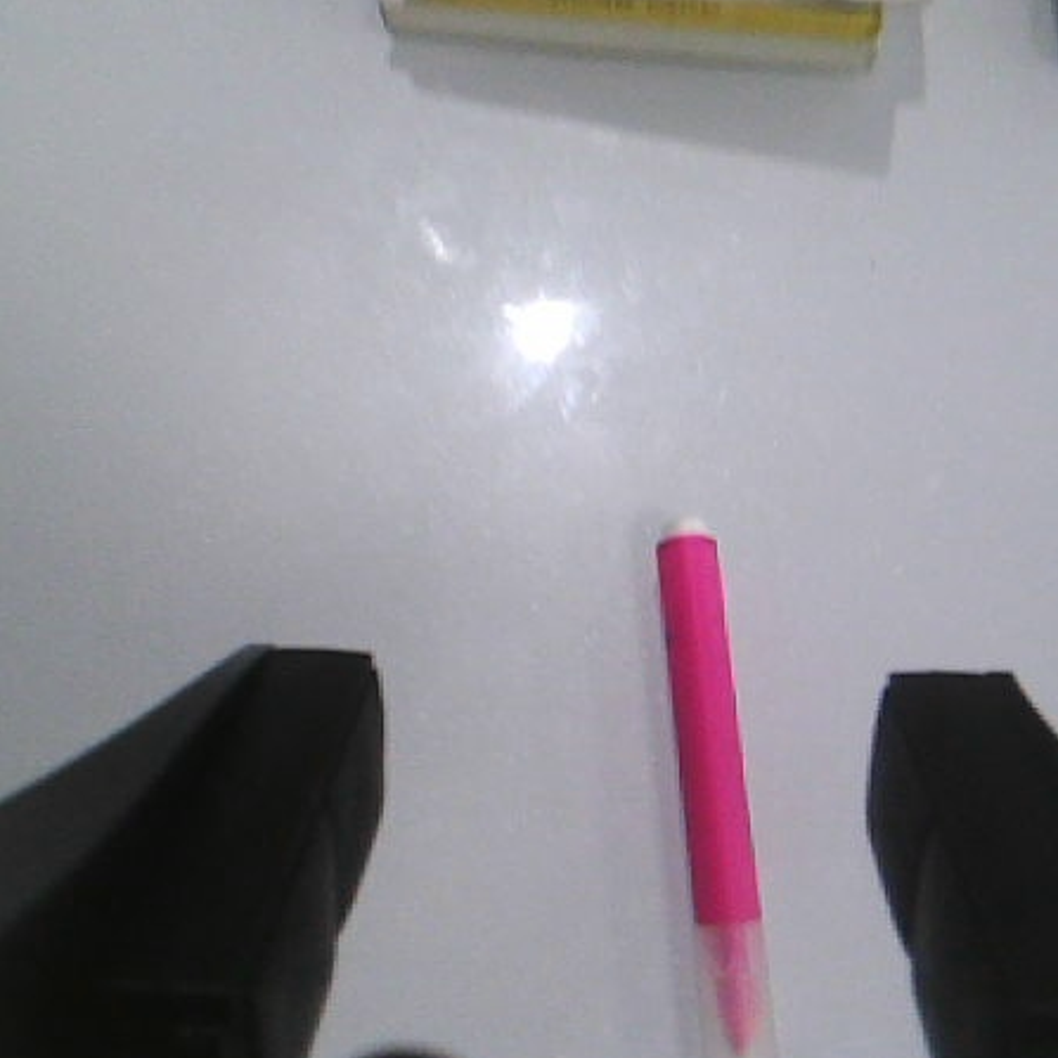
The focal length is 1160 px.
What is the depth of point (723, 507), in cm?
31.2
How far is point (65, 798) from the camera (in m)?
0.081
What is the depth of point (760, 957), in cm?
26.3
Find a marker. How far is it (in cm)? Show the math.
Location: (718, 822)
Edges: (685, 810), (746, 803)
Apparent size = sqrt((746 - 685)^2 + (810 - 803)^2) = 61 px
Physical size: about 1.5 cm
Depth = focal length * physical size / apparent size = 1160 * 1.5 / 61 = 28.5 cm
